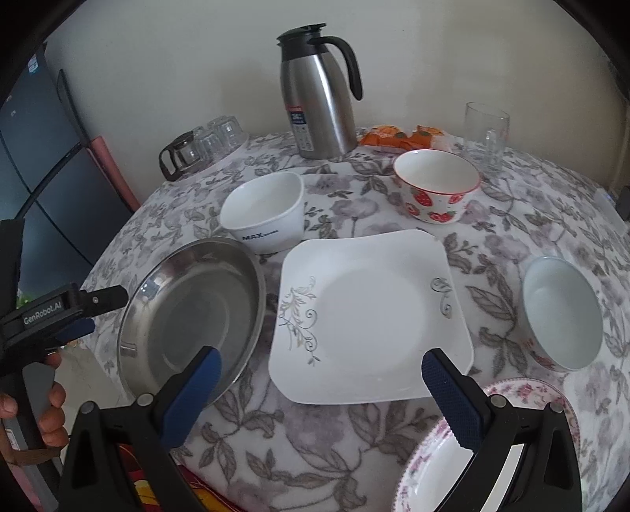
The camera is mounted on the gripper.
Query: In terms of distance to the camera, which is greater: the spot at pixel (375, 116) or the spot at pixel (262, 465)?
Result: The spot at pixel (375, 116).
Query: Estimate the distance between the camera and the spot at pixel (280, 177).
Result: ~31.1 cm.
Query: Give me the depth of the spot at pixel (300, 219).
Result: ~28.3 cm.
